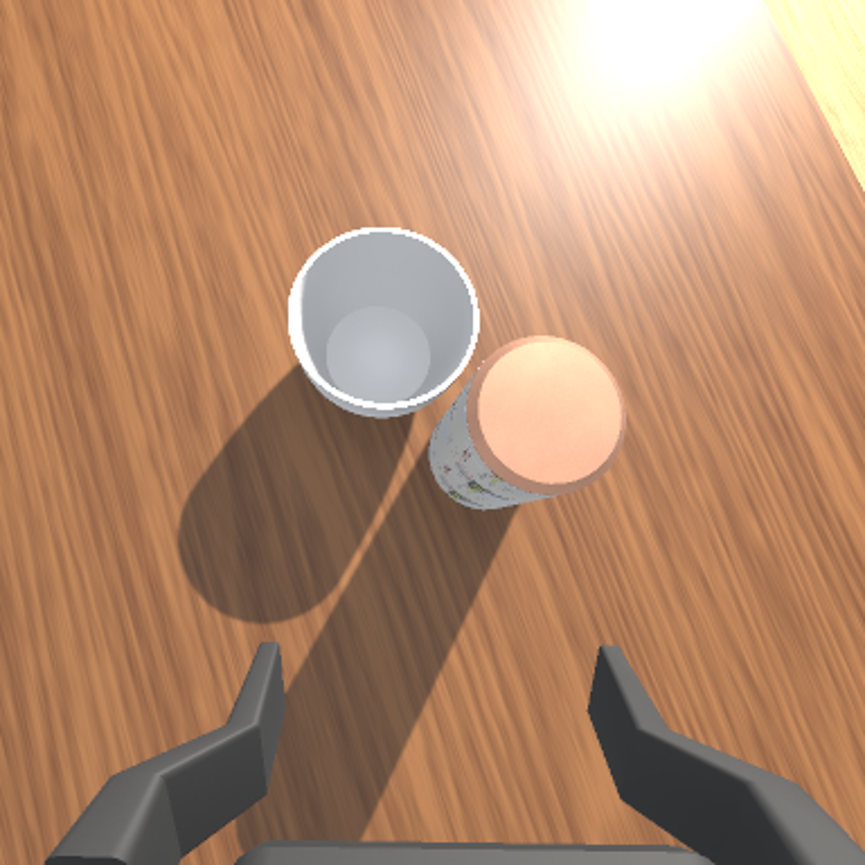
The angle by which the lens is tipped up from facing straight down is 13 deg.
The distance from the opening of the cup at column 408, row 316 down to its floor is 0.06m.
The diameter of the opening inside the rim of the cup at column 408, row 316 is 0.09m.
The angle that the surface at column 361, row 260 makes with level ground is 83 deg.
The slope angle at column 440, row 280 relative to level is 84 deg.
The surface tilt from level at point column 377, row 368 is 0 deg.
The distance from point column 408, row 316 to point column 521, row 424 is 0.15m.
